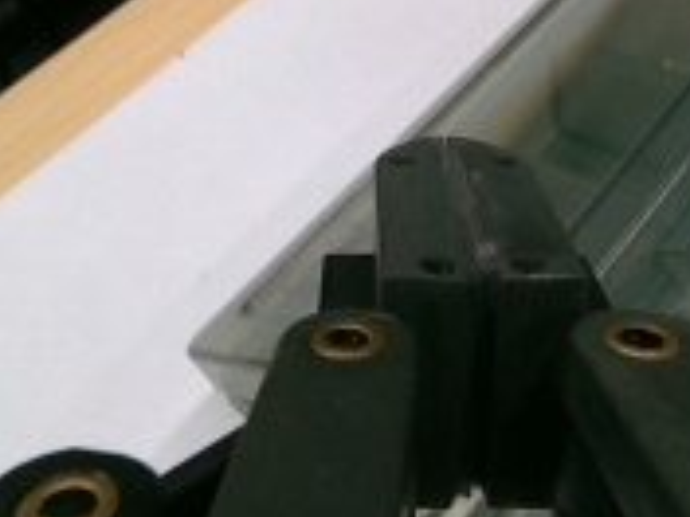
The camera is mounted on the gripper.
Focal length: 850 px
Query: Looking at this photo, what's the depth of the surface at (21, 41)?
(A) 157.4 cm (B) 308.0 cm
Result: (A) 157.4 cm
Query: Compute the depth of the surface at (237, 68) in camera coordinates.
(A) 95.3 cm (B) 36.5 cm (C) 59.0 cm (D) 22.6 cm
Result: (B) 36.5 cm
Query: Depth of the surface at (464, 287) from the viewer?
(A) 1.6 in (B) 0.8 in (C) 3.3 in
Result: (C) 3.3 in
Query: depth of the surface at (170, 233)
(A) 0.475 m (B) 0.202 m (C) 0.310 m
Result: (C) 0.310 m
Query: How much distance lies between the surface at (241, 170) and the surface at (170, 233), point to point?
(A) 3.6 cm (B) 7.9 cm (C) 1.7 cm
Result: (A) 3.6 cm
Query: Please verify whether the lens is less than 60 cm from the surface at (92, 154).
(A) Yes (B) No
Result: (A) Yes
